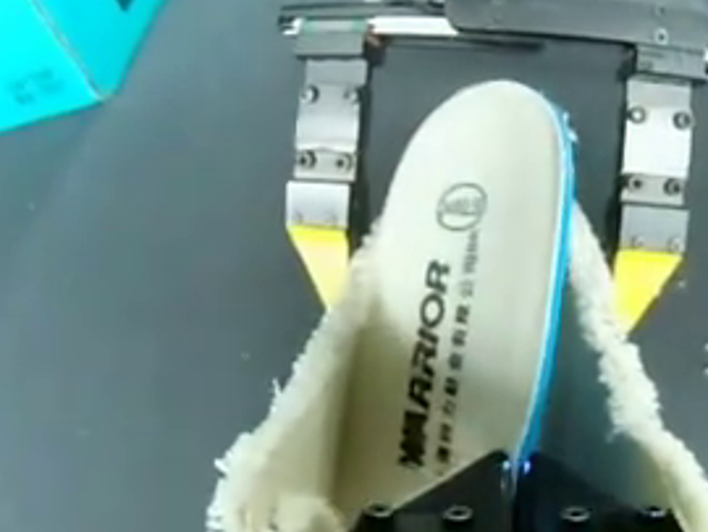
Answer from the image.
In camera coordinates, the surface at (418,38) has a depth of 15.3cm.
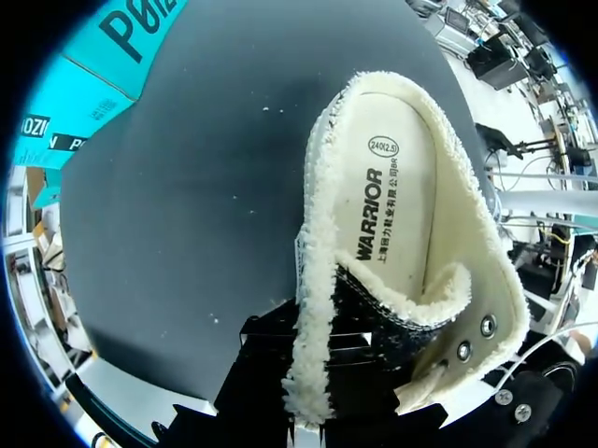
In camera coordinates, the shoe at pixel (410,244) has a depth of 13.0cm.
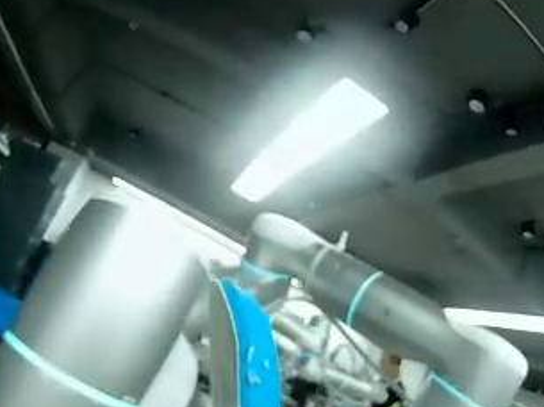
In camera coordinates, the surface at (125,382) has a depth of 17.4cm.
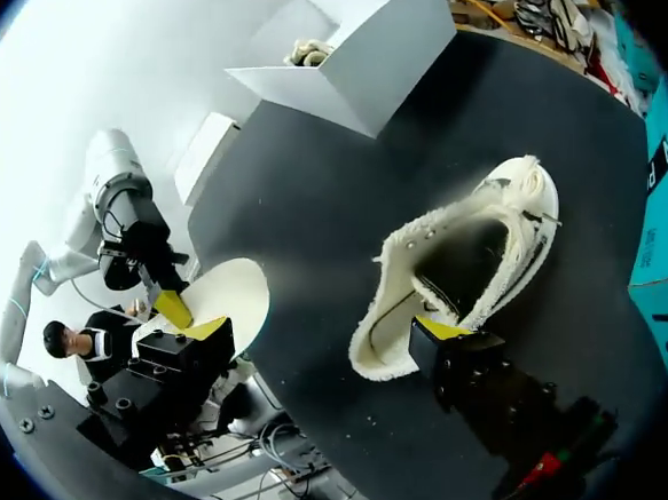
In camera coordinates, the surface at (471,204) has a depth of 15.5cm.
